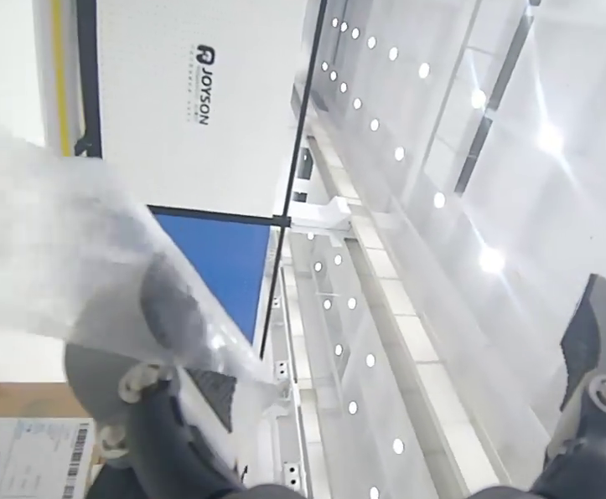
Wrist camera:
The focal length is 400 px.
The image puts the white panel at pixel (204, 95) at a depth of two hundred twenty-six centimetres.
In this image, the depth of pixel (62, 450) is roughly twenty-five centimetres.
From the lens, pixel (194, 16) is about two hundred five centimetres away.
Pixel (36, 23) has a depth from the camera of one hundred seventy-three centimetres.
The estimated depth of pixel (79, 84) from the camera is two hundred thirty centimetres.
